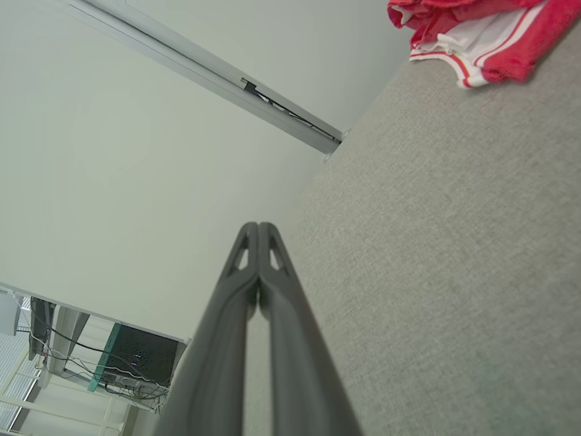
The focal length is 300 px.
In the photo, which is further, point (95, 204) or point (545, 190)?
point (95, 204)

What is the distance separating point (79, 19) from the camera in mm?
510

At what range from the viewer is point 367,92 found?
64.6 centimetres

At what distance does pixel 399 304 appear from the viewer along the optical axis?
0.206 m

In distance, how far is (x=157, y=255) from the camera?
918mm

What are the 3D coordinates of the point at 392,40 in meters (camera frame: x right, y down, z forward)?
(0.195, -0.343, 0.586)

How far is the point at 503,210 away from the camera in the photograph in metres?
0.175

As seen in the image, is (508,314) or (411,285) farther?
(411,285)

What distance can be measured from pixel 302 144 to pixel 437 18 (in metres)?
0.452

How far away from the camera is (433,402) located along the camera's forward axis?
165 millimetres

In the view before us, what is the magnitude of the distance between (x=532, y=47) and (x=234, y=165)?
24.39 inches

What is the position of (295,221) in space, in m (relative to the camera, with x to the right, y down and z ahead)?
(0.005, 0.004, 0.424)

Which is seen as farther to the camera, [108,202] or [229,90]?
[108,202]

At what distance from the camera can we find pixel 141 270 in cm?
95.5

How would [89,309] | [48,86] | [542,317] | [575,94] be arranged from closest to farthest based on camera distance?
[542,317]
[575,94]
[48,86]
[89,309]

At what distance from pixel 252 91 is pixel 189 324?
93.1cm

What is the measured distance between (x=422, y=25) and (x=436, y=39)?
0.81 inches

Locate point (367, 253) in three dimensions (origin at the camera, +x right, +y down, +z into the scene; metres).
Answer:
(0.062, 0.029, 0.254)

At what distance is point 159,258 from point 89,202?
0.268 metres

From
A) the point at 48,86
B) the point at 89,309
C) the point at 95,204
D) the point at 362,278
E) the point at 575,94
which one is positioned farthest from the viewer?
the point at 89,309

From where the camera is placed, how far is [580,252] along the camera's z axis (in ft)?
0.456

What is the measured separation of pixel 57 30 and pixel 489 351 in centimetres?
79.3

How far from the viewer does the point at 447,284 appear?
0.185 m
